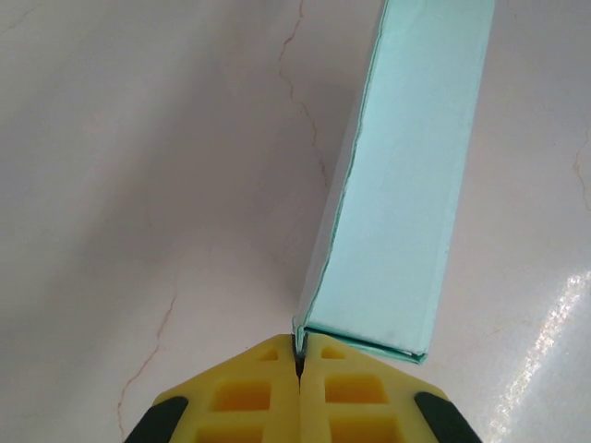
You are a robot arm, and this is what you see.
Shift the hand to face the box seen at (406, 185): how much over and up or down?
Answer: right: 3.2 cm / up: 3.4 cm
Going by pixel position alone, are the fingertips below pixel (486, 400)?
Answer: no
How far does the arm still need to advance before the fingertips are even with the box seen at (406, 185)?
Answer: about 3.5 cm
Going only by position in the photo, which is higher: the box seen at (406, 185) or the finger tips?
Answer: the box seen at (406, 185)
